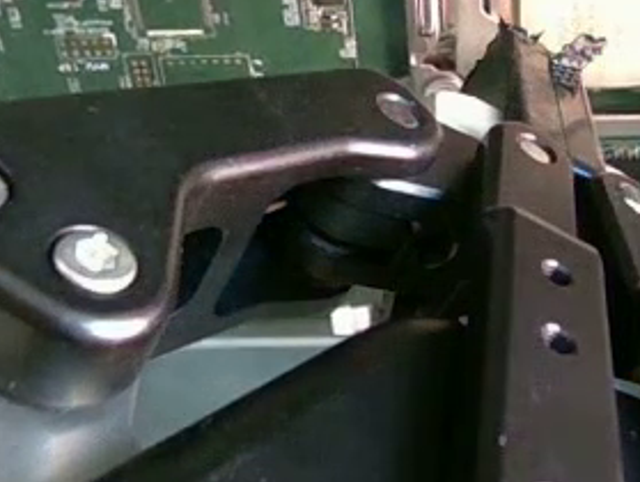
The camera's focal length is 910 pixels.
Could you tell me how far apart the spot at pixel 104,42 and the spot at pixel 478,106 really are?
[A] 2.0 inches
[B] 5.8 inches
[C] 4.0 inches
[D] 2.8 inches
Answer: C
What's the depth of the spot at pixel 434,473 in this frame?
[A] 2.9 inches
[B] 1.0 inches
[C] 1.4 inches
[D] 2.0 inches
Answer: A
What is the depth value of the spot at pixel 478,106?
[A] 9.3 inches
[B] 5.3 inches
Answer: B
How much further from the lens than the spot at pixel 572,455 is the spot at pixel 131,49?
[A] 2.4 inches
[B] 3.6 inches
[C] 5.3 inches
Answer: C
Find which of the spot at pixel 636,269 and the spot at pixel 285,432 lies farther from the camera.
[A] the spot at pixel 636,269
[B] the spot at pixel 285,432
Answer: A
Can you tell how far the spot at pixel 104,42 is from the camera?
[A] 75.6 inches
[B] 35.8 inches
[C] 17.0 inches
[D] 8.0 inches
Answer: D
